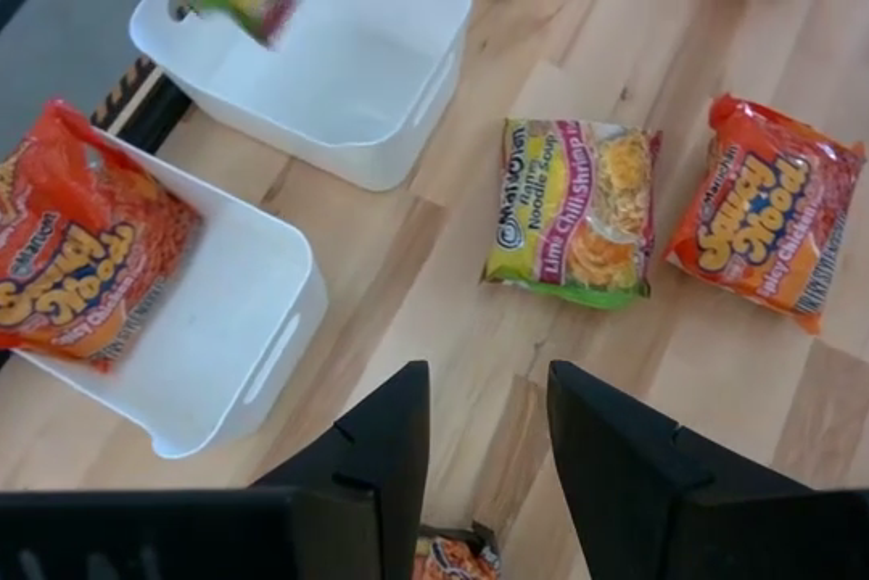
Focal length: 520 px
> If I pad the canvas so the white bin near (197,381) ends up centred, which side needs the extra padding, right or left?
Left.
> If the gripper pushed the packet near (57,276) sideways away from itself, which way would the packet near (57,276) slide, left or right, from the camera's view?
Left.
